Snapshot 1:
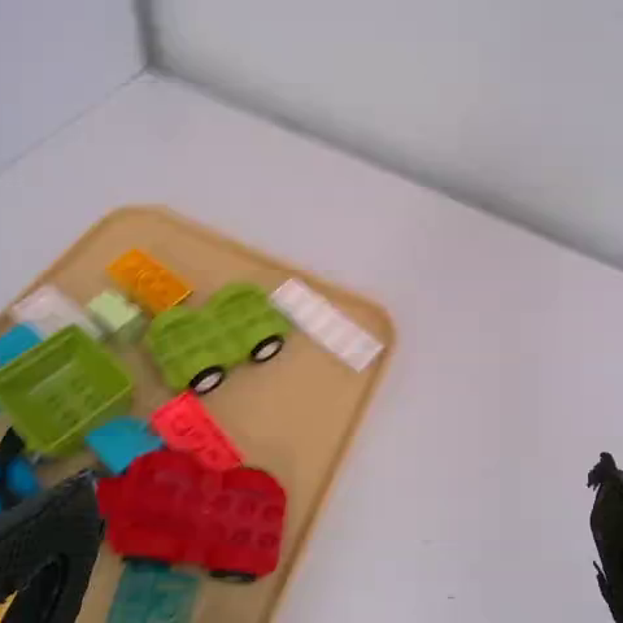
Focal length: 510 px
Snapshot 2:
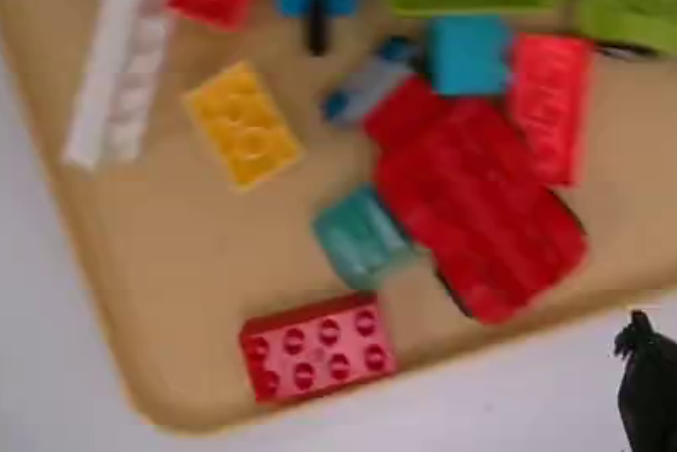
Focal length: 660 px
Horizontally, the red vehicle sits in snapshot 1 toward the left.
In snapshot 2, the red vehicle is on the right.
